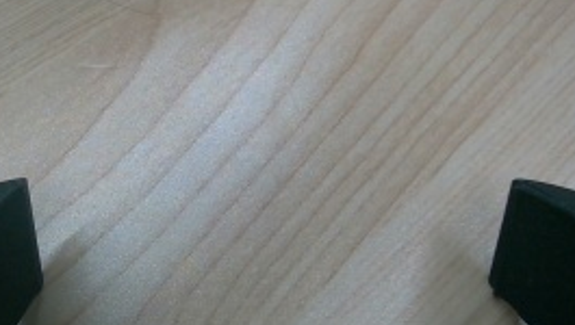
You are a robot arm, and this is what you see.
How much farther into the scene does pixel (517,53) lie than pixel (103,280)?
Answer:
3.0 centimetres
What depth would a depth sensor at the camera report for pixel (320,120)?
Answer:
8.4 centimetres
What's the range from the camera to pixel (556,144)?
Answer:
8.8 centimetres
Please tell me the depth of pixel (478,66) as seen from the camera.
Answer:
9.4 centimetres
